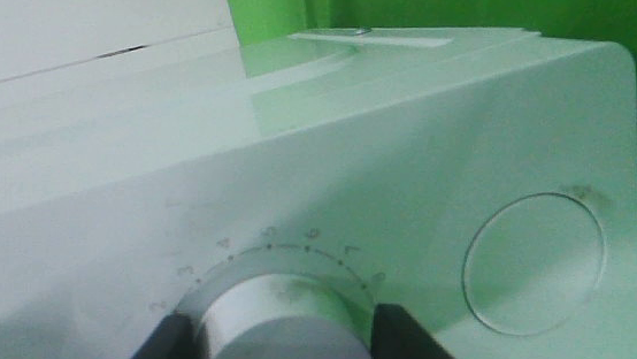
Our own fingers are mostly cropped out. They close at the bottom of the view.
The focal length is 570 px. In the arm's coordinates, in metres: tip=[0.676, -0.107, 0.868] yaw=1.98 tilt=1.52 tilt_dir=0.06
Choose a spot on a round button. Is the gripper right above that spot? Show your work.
Round button: at (534, 262)
Spot straight below the gripper: (272, 355)
Offset right in the picture ≈ -0.009 m (measured parallel to the ground, though from here the point appears right of the landing spot)
Offset up in the picture ≈ -0.008 m (measured parallel to the ground, though from here the point appears above the landing spot)
Picture right, in the arm's axes = (cos(yaw), sin(yaw)) = (cos(1.98), sin(1.98)) = (-0.398, 0.917)
Picture up, in the arm's axes = (-sin(yaw), cos(yaw)) = (-0.917, -0.398)
Move = offset right × picture right + offset up × picture up = -0.009 × (-0.398, 0.917) + (-0.008) × (-0.917, -0.398) = (0.011, -0.005) m
Goal = tip + move = (0.676, -0.107) + (0.011, -0.005) = (0.687, -0.112) m
Distance to move = √(0.011² + (-0.005)²) = 0.012 m
Lined up (within 0.02 m)? 0.012 < 0.02, so yes
